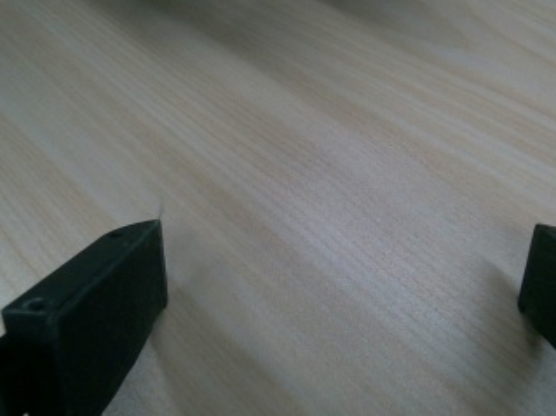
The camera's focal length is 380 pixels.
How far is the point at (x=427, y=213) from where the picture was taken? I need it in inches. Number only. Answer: 4.2
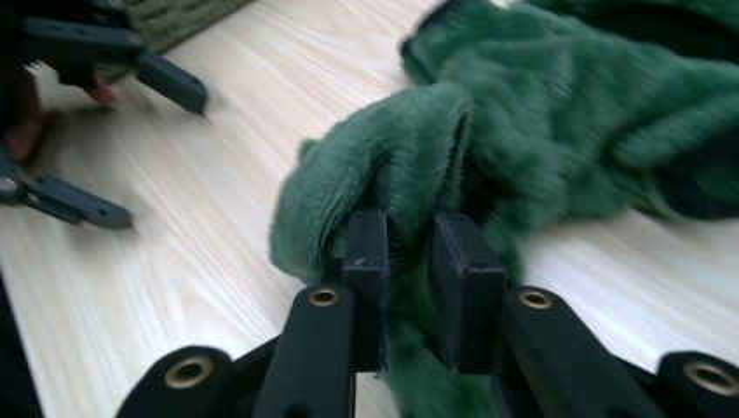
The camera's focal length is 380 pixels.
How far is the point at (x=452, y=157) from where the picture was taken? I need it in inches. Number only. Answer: 4.0
